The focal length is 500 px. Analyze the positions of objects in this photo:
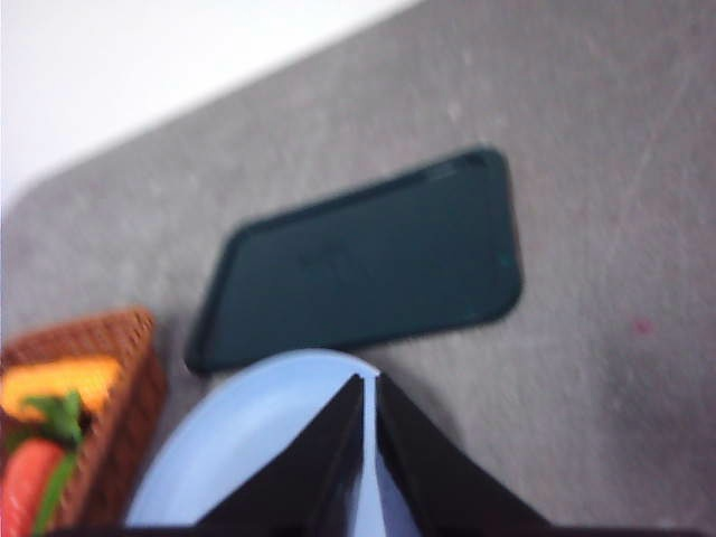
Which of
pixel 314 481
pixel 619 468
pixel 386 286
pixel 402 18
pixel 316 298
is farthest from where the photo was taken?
pixel 402 18

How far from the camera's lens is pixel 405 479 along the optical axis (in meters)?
0.076

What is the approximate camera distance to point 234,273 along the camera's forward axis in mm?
447

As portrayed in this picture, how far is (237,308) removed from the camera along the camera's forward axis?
0.415 meters

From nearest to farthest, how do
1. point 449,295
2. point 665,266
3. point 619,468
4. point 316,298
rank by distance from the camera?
point 619,468 < point 665,266 < point 449,295 < point 316,298

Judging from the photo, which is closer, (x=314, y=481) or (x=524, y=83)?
(x=314, y=481)

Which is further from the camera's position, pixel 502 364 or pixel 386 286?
pixel 386 286

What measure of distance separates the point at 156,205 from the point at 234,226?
0.178m

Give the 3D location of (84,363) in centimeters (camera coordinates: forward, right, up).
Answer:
(39.3, -21.9, -7.4)

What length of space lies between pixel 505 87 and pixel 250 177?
0.278m

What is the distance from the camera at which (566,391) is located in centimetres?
26.0

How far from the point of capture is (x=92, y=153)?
2.866ft

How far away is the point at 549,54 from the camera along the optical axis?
1.441 ft

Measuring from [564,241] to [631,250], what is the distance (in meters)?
0.038

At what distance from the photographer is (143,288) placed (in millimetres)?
516

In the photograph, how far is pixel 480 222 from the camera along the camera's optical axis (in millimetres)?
350

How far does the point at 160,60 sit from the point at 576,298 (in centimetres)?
69.2

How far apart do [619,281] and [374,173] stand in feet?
0.756

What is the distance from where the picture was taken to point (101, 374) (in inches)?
14.90

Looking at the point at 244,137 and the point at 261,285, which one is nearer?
the point at 261,285

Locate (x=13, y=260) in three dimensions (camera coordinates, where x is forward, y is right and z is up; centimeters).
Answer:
(73.2, -51.0, 1.0)

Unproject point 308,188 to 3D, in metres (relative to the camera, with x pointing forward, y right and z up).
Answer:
(0.483, -0.057, 0.075)

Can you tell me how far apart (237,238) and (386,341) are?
8.22 inches
